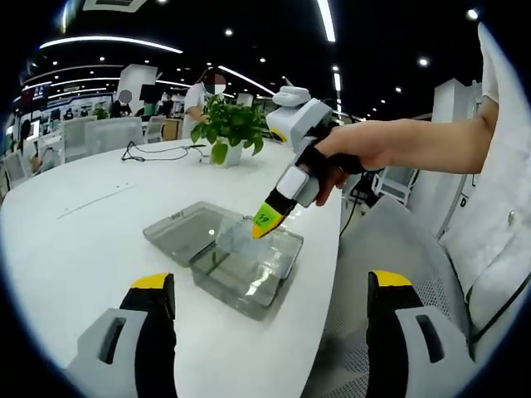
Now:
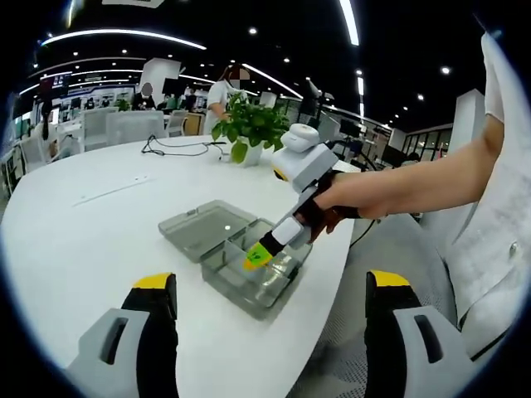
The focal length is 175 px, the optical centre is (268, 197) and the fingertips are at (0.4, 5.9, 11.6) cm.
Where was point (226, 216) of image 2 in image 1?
[211, 218]
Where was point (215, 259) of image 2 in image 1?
[205, 261]
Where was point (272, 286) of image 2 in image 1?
[267, 284]
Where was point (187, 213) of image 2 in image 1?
[171, 217]
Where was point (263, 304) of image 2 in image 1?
[260, 304]
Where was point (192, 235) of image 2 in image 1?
[178, 238]
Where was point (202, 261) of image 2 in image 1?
[192, 265]
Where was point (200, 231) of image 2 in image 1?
[186, 234]
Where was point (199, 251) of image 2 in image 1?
[188, 255]
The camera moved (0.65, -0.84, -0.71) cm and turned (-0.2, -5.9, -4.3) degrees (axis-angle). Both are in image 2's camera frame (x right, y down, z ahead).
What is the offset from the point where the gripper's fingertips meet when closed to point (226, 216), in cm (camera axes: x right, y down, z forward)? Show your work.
In image 1: (211, 218)
Lens distortion: small
Without the rotation = (211, 218) rotated by (0.2, 5.9, 4.3) degrees = (229, 213)
Disparity in x = 229 − 226 = 3 px, too small to triangulate
Depth by eye ≈ 35.1 cm
Right of the camera ≈ -8.8 cm
Down from the camera ≈ 3.9 cm
From the fingertips = (right, down, depth) − fingertips = (-8.8, 3.9, 35.1) − (0.4, 5.9, 11.6) = (-9.2, -2.0, 23.5) cm
Between the fingers? no
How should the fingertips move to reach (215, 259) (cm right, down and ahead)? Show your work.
In image 1: (205, 261)
Lens distortion: small
Without the rotation = (205, 261) rotated by (0.2, 5.9, 4.3) degrees = (220, 254)
Disparity in x = 220 − 215 = 5 px, too small to triangulate
Depth by eye ≈ 24.6 cm
Right of the camera ≈ -8.1 cm
Down from the camera ≈ 9.4 cm
From the fingertips = (right, down, depth) − fingertips = (-8.1, 9.4, 24.6) − (0.4, 5.9, 11.6) = (-8.5, 3.5, 13.0) cm
Between the fingers? no
